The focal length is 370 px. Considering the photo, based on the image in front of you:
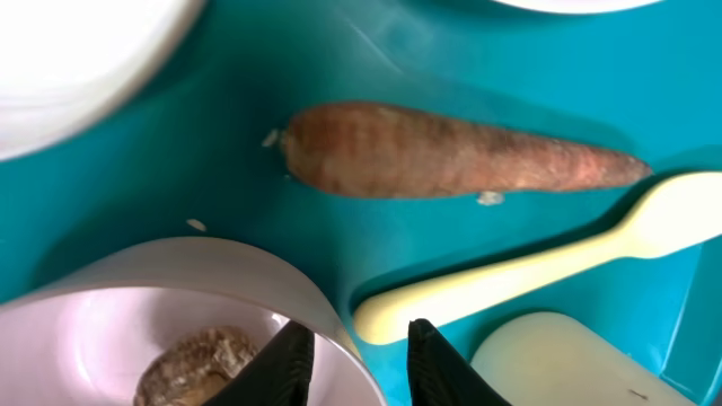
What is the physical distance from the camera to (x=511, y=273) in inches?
5.32

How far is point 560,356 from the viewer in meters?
0.130

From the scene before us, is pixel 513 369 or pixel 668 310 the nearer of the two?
pixel 513 369

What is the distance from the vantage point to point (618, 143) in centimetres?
13.4

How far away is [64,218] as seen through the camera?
0.373 ft

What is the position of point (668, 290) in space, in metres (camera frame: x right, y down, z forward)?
(0.140, 0.039, 0.166)

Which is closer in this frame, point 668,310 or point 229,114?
point 229,114

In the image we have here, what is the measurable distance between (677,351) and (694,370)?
0.010 m

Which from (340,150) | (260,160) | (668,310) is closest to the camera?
(340,150)

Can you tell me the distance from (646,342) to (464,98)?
157 millimetres

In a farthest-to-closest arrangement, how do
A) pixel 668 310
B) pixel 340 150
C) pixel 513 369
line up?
pixel 668 310, pixel 513 369, pixel 340 150

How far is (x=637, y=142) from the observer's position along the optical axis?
0.135 metres

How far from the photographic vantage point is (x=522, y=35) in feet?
0.379

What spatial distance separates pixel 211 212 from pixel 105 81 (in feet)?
0.154

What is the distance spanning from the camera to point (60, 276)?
12.0 cm

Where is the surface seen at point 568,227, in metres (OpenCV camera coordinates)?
(0.081, 0.009, 0.143)

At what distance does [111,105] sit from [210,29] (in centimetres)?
3.6

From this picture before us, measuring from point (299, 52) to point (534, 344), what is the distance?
5.23 inches

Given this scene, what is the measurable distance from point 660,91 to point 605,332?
0.107 metres

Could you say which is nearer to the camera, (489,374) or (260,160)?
(260,160)

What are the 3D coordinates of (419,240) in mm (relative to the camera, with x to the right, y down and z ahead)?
(21, 13, 135)

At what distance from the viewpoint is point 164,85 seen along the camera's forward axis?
105 mm

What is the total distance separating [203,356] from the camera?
115mm
